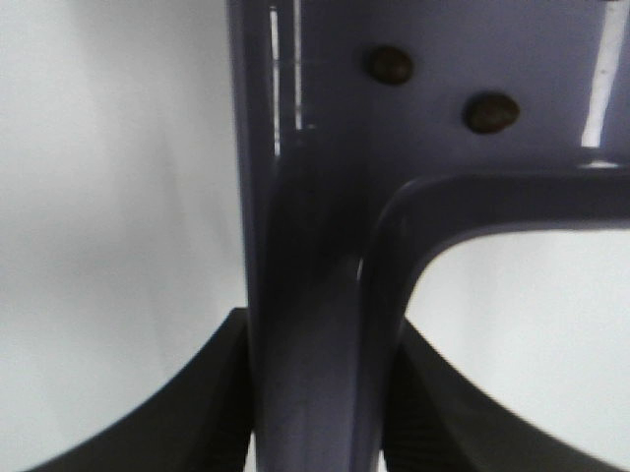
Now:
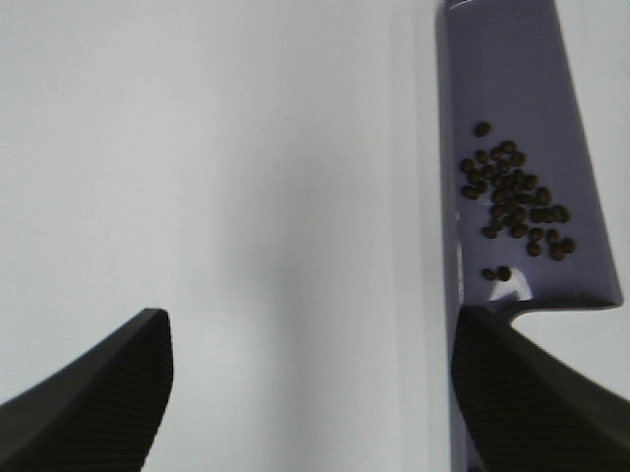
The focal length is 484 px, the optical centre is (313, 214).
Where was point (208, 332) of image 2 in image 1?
out of view
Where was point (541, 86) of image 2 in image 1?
out of view
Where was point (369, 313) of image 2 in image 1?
[219, 224]
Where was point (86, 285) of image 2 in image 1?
out of view
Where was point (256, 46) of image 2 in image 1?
out of view
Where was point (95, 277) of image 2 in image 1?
out of view
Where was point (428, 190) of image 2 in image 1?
out of view
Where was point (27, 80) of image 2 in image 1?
out of view
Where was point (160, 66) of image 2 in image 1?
out of view
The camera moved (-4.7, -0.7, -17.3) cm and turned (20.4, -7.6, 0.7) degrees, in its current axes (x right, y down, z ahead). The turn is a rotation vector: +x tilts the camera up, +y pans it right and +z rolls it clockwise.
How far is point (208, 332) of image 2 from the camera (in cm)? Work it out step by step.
Same point in image 1: out of view, so can't triangulate
Depth ≈ 31.3 cm
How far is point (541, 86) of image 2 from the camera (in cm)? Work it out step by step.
Same point in image 1: out of view, so can't triangulate
Depth ≈ 33.2 cm
